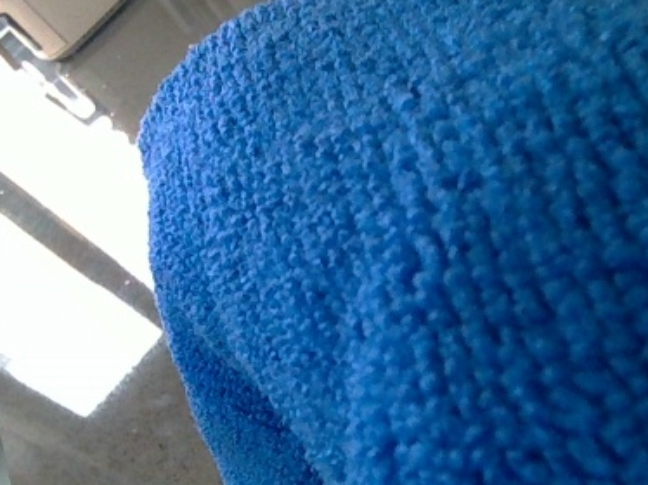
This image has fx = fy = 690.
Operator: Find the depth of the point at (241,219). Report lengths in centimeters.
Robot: 8
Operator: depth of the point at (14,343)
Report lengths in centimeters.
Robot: 80
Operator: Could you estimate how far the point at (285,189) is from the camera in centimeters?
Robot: 7
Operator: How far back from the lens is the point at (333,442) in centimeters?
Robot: 7
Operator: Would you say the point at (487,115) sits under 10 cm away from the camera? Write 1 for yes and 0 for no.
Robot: 1
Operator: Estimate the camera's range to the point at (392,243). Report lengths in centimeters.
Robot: 6
